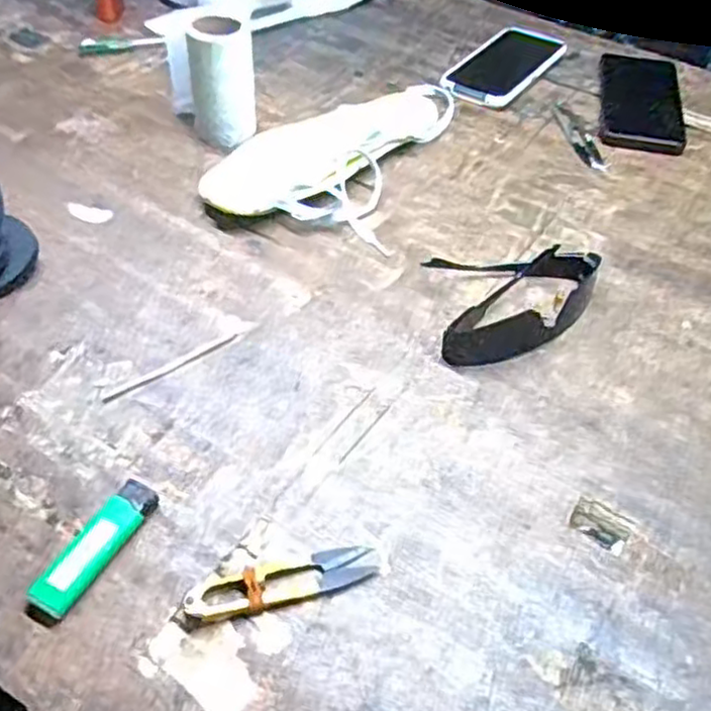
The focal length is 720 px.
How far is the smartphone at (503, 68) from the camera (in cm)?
76.2
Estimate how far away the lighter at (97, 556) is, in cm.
39.2
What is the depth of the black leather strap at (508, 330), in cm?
51.8
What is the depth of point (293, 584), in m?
0.37
